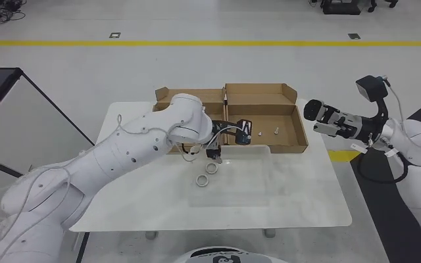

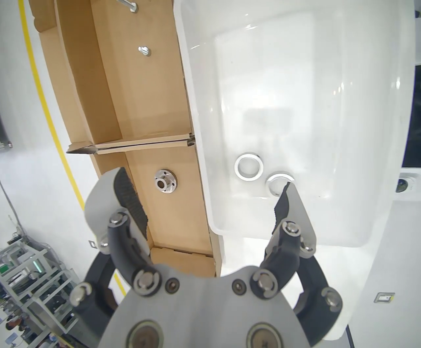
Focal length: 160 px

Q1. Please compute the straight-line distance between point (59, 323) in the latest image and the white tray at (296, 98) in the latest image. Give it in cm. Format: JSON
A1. {"value_cm": 418}

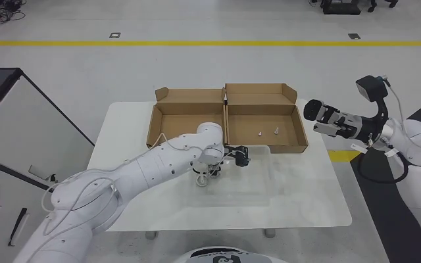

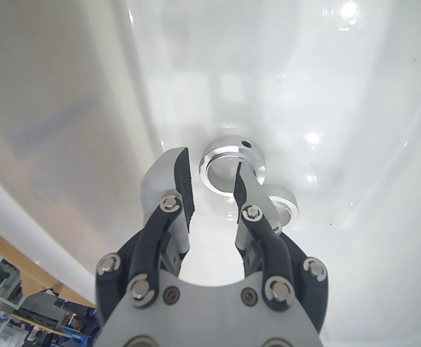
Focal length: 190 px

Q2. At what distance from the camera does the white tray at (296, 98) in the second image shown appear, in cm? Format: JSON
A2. {"value_cm": 22}

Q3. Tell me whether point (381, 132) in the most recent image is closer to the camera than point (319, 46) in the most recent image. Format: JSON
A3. {"value": false}

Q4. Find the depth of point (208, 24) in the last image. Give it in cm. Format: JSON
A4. {"value_cm": 9}

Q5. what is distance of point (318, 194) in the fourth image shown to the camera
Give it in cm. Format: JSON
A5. {"value_cm": 16}

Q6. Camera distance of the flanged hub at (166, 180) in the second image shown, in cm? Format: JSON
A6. {"value_cm": 34}

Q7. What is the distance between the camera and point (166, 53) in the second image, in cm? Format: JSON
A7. {"value_cm": 26}

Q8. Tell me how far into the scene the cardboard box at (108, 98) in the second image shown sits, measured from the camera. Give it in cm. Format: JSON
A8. {"value_cm": 33}

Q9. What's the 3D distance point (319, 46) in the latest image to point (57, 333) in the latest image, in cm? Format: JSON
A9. {"value_cm": 413}

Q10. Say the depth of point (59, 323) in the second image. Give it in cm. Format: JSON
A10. {"value_cm": 229}

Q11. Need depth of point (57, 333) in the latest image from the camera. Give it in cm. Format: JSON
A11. {"value_cm": 250}

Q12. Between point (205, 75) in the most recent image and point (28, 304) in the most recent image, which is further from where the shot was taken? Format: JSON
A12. {"value": "point (28, 304) in the most recent image"}

